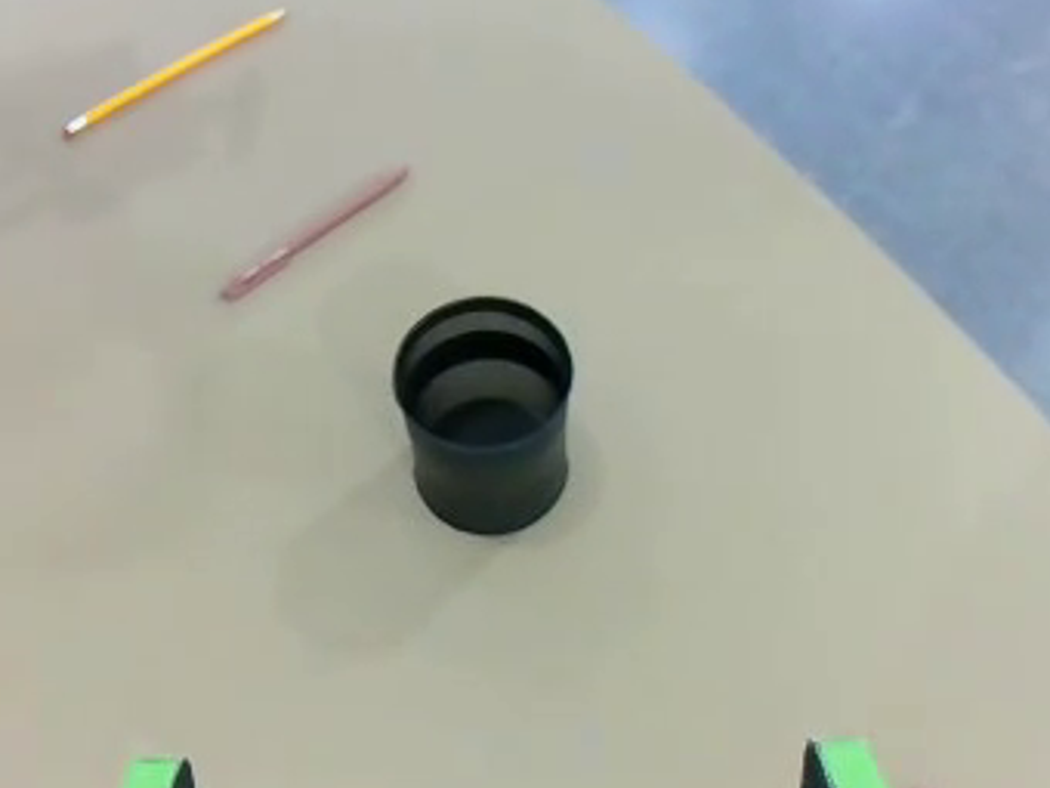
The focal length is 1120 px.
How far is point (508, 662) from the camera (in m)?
0.55
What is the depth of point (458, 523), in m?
0.58
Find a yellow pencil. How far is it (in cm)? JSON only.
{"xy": [245, 32], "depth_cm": 75.9}
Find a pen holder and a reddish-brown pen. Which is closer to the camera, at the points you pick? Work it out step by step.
Pen holder: at (486, 369), depth ≈ 55.9 cm
Reddish-brown pen: at (381, 186), depth ≈ 69.1 cm
Compare the depths: 55.9 < 69.1
Closer to the camera: pen holder
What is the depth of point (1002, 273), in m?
1.79
